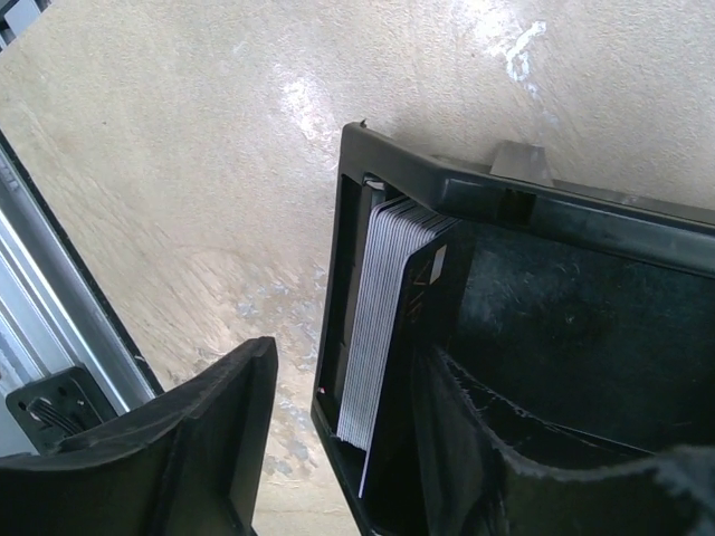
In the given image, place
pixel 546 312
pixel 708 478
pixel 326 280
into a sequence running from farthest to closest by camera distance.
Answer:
pixel 326 280, pixel 546 312, pixel 708 478

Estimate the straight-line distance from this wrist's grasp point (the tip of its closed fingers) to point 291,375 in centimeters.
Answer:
9.7

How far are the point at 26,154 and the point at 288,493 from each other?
0.223 metres

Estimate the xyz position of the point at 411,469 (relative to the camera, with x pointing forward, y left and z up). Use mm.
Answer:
(162, -18, -68)

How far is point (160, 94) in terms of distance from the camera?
20.5cm

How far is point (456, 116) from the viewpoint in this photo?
0.171 meters

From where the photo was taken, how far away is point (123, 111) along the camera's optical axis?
21.4cm

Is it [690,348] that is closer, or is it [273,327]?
[690,348]

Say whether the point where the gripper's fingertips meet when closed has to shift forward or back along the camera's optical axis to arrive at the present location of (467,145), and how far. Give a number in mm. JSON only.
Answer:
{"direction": "forward", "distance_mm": 25}

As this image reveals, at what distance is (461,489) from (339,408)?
104 mm

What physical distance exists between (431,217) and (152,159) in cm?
14.8

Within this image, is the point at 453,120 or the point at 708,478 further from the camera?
the point at 453,120

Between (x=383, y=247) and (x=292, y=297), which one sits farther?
(x=292, y=297)

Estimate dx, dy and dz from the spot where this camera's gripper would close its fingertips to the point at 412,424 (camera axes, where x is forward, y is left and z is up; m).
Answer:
(0.015, -0.024, -0.028)

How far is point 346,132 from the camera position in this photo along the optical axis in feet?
0.489

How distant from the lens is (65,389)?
0.282m

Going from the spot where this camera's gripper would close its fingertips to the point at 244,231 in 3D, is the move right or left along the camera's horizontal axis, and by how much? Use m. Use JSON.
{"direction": "left", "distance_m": 0.046}

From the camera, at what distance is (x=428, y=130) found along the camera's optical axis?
0.175 m

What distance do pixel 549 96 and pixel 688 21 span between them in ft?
0.141

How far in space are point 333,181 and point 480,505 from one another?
6.04 inches

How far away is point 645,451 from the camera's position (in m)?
0.190

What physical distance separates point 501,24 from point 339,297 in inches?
4.13

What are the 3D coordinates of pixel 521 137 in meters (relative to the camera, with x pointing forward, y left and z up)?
(0.167, -0.057, 0.046)

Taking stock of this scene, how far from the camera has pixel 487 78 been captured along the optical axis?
0.163 metres

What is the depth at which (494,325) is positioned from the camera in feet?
0.631

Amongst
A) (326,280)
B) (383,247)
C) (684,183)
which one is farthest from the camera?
(326,280)

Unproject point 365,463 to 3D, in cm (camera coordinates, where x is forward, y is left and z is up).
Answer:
(15.3, -0.3, -6.3)
